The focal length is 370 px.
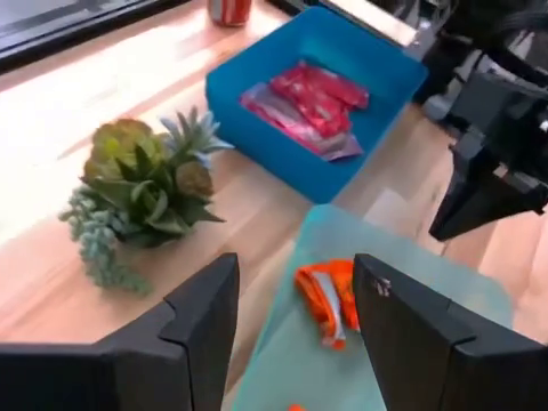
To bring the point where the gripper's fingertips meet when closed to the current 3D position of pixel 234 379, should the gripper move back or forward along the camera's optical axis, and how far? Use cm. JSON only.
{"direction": "forward", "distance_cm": 18.0}

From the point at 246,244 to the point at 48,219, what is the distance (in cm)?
18.0

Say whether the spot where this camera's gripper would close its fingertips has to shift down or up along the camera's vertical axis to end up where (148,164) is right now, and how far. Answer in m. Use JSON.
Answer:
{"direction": "up", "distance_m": 0.051}

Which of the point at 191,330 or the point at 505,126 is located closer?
the point at 191,330

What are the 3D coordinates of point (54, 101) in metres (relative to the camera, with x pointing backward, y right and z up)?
(-0.400, -0.242, 0.115)

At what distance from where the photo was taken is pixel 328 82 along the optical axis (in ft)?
1.696

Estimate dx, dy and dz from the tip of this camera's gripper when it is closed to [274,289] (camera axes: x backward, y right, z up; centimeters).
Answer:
(-23.1, -0.7, -5.7)

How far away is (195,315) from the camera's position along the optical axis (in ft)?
0.221

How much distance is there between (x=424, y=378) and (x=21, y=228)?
1.146 feet

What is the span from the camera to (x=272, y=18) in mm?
598

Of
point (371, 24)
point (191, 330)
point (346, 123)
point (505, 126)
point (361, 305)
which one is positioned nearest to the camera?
point (191, 330)

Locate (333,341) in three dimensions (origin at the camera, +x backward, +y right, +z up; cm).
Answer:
(-31.5, 5.1, -11.7)

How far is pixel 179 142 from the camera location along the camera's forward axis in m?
0.292

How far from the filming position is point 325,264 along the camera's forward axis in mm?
357

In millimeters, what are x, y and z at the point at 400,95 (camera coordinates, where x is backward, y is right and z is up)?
(-525, 177, 155)

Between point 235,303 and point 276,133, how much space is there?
0.931ft

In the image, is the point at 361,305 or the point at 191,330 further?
the point at 361,305

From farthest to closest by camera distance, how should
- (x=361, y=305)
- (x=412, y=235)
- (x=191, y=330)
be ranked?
(x=412, y=235) > (x=361, y=305) > (x=191, y=330)

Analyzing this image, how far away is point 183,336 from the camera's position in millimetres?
60

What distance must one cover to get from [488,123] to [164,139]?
241 millimetres

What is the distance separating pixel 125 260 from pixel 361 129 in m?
0.336

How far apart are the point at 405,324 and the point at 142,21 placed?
566mm

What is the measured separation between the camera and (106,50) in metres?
0.464

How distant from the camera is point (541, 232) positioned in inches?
18.42

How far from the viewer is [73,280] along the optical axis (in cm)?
30.2

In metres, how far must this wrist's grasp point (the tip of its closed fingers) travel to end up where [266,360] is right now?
0.222

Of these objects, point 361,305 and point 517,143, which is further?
point 517,143
